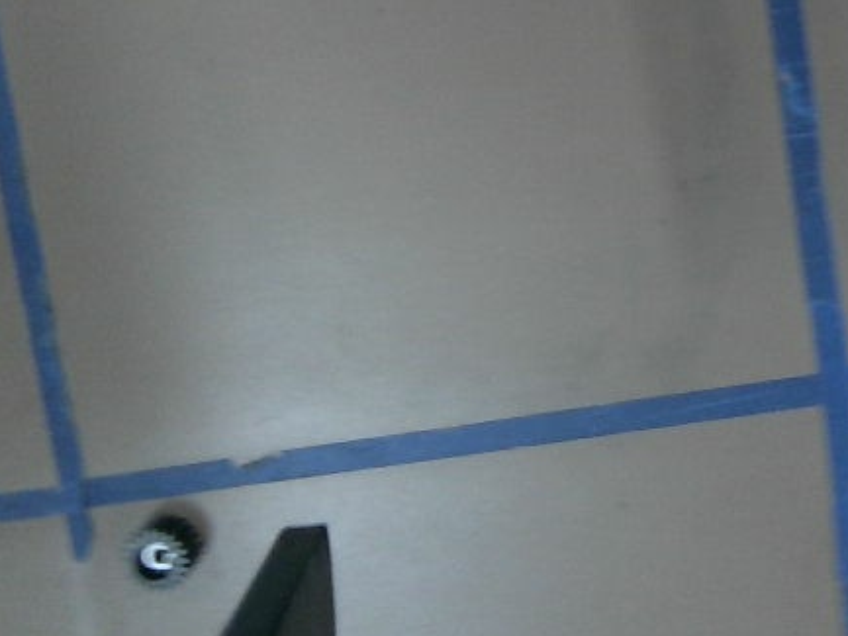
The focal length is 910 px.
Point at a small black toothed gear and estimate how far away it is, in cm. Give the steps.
Position in the image: (167, 546)
Endpoints: (142, 529), (187, 573)
Size in the image = sqrt((187 - 142)^2 + (573 - 529)^2) = 63 px
True size ≈ 2.1 cm
Distance from the camera = focal length * true size / size in the image = 910 * 2.1 / 63 = 30.3 cm
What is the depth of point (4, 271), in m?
0.293
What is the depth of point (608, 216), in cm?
27.7
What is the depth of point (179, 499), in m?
0.297
